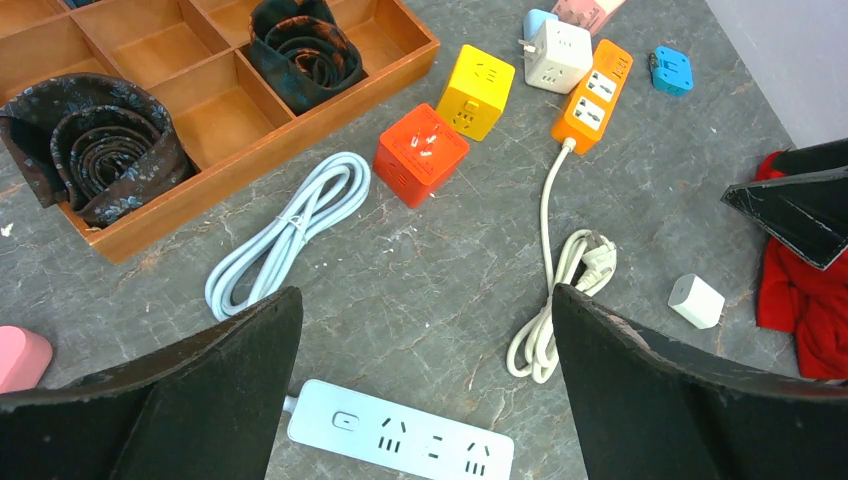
If you cropped inward from the left edge of this photo, which would be cut off first, the white plug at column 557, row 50 or the white power strip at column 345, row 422?

the white power strip

Is it correct to say that the white plug sits nearer to the camera than the white power strip?

no

To set a block down between the white power strip and the white plug in the image, which side of the white power strip should it go on, left or right?

right

